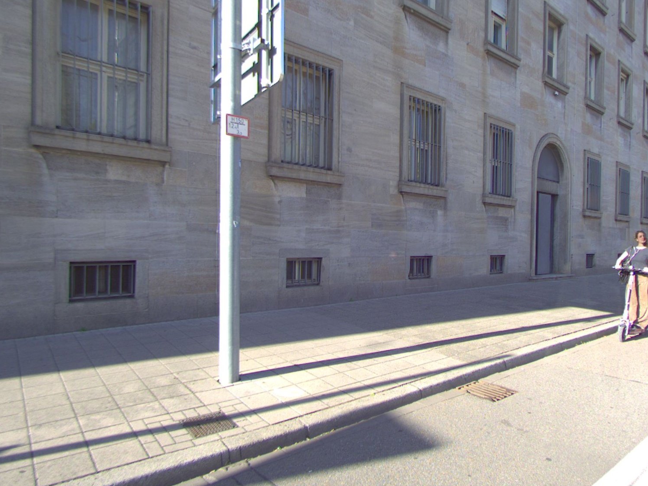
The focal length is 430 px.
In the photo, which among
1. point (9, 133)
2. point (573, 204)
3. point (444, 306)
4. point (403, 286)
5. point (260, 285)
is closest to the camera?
point (9, 133)

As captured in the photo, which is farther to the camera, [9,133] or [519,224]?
[519,224]

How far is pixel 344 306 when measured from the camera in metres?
8.14

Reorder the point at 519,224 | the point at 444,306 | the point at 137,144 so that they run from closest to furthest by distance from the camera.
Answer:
the point at 137,144 → the point at 444,306 → the point at 519,224

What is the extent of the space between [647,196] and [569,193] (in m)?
8.43

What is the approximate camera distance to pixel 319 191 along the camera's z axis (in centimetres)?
838

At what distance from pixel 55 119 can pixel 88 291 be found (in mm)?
2259

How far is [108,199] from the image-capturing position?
20.6ft

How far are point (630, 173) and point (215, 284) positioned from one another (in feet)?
62.8

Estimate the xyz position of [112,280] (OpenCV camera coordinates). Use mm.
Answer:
(-3036, 524, 6484)

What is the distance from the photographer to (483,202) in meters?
11.6

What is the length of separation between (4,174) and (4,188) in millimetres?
170

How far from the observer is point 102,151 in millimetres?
6149

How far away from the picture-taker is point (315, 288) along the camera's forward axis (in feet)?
27.4

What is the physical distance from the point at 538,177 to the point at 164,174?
11.5 meters

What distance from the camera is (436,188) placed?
10310 mm

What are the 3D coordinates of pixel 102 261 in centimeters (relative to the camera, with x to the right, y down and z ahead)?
(-312, 25, 637)

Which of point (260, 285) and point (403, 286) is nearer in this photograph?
point (260, 285)

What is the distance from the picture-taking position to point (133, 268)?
6.61 m

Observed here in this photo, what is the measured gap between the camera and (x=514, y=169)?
12.5 meters

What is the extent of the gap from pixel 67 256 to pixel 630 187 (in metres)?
21.0

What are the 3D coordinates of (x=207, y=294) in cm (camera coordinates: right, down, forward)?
(-184, 80, 706)

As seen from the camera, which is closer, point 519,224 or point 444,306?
point 444,306
